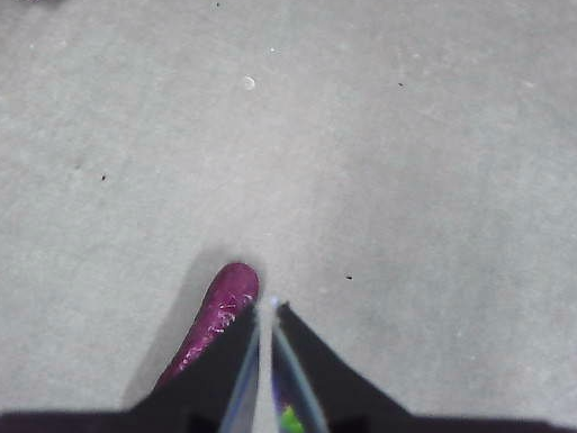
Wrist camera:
> What's the range from the camera to the spot at pixel (206,305) in inches?
16.5 inches.
> What's the camera's distance to the table located at (409,173) in inches?
22.0 inches.
> Out of the spot at pixel (378,195) and the dark purple sweet potato located at (213,321), which is closer in?
The dark purple sweet potato located at (213,321).
> Depth to the spot at pixel (150,110), please. [inches]
19.6 inches.
> From where this photo was taken, how far away is the spot at pixel (107,303) in inches?
16.8 inches.
> Between the spot at pixel (411,348) and the dark purple sweet potato located at (213,321), how far is it in inches?
8.0 inches.
> Depth estimate for the spot at pixel (488,158), please. [inches]
23.5 inches.
> I want to know how far the spot at pixel (411,348) is from the camera. [inches]
19.4 inches.
